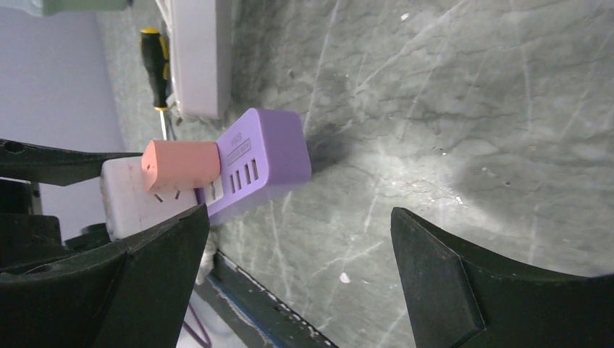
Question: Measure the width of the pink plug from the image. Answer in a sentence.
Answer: The pink plug has a width of 3.5 centimeters.

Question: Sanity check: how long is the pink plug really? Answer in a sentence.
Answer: From one end to the other, the pink plug is roughly 5.2 centimeters.

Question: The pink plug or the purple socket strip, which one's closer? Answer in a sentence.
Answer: Of the purple socket strip and the pink plug, the lower depth value goes to the purple socket strip.

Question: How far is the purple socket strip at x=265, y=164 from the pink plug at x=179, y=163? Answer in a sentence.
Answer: The real-world distance between the purple socket strip at x=265, y=164 and the pink plug at x=179, y=163 is approximately 6.7 centimeters.

